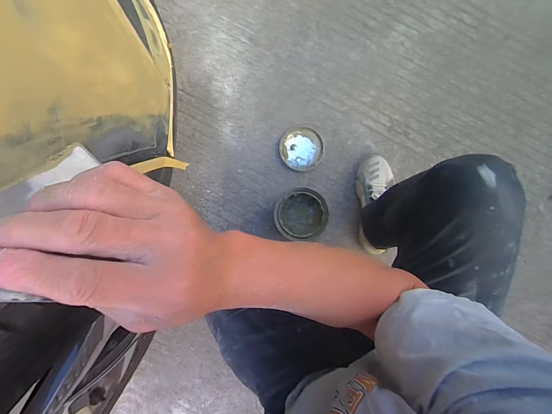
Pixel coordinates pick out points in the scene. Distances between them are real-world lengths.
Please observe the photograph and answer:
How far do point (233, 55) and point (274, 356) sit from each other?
0.739 meters

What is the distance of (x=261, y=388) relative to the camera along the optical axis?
21.29 inches

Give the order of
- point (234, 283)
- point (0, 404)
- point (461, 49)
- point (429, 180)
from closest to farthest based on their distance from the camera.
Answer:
point (234, 283) < point (0, 404) < point (429, 180) < point (461, 49)

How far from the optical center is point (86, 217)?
14.1 cm

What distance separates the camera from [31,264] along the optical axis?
134mm

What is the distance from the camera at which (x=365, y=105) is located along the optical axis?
2.586 ft

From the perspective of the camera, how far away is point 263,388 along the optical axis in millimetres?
539

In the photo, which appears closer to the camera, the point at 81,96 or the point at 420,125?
the point at 81,96

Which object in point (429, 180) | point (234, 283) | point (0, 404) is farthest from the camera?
point (429, 180)

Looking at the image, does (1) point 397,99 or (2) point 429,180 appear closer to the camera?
(2) point 429,180

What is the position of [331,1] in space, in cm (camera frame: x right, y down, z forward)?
(15.0, -55.3, 78.2)

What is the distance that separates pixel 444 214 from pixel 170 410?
0.872 meters

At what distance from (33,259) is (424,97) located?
34.43 inches

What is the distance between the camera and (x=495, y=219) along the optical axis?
1.155 feet

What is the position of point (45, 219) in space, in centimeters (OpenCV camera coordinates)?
(-10.9, 0.6, 13.8)

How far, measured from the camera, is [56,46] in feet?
0.634

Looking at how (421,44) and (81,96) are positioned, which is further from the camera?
(421,44)

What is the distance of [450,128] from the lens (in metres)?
0.779

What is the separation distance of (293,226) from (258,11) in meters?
0.592

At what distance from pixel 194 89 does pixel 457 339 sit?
0.806 metres

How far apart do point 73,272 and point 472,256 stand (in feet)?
1.374

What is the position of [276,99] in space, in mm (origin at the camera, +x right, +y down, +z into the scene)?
(2, -299, 814)

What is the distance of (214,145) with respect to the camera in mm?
808
